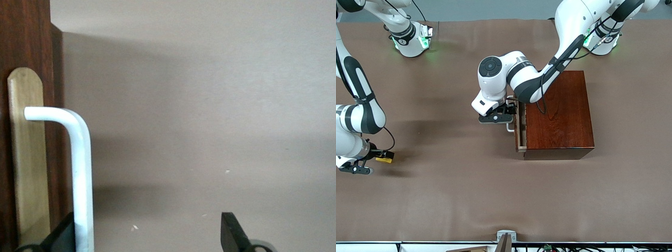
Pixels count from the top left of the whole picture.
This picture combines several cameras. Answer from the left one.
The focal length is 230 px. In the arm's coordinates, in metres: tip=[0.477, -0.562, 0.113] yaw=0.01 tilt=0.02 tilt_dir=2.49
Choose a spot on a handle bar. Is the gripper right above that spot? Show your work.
Handle bar: at (83, 191)
Where the gripper would land: (160, 182)
Gap right in the picture ≈ -0.036 m
Gap up in the picture ≈ 0.036 m, ignoring height (the point only appears below the landing spot because of the viewpoint)
Picture right, in the arm's axes = (cos(yaw), sin(yaw)) = (cos(0.01), sin(0.01)) = (1.000, 0.010)
Picture up, in the arm's axes = (-sin(yaw), cos(yaw)) = (-0.010, 1.000)
Move = gap right × picture right + gap up × picture up = -0.036 × (1.000, 0.010) + 0.036 × (-0.010, 1.000) = (-0.036, 0.036) m
New position = tip + move = (0.477, -0.562) + (-0.036, 0.036) = (0.441, -0.526) m
Distance to move = √((-0.036)² + 0.036²) = 0.051 m
Lined up (within 0.02 m)? 0.051 ≥ 0.02, so no
